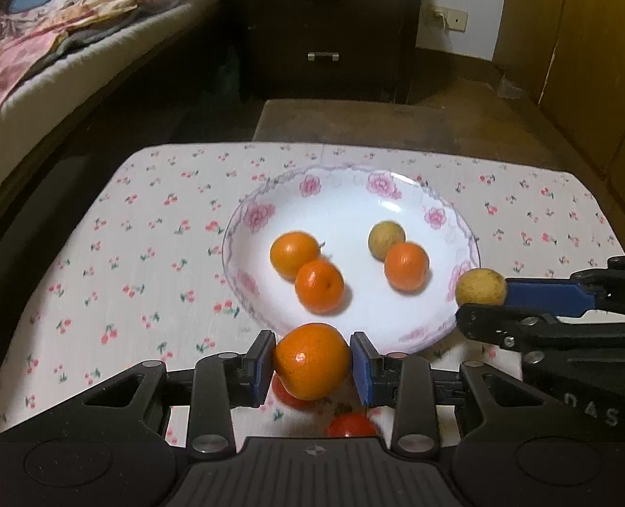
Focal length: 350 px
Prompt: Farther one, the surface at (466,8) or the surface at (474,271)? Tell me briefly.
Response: The surface at (466,8), I'd say.

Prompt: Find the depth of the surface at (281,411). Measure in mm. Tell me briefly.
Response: 197 millimetres from the camera.

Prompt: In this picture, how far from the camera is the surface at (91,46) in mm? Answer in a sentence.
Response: I'd estimate 328 millimetres.

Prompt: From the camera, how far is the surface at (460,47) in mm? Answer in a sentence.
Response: It's 1184 millimetres away.

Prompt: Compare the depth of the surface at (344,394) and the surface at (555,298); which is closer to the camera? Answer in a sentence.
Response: It looks like the surface at (555,298) is nearer.

